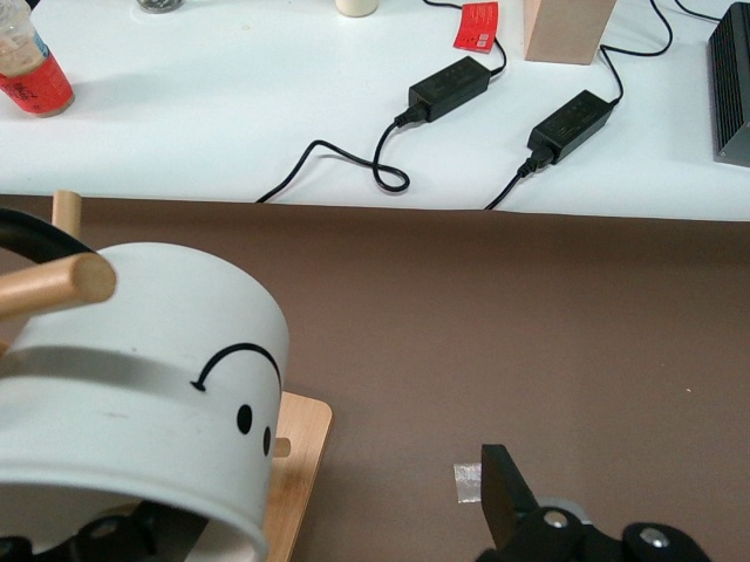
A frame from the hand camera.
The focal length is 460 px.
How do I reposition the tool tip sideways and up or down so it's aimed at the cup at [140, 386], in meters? 0.052 m to the left, 0.040 m up
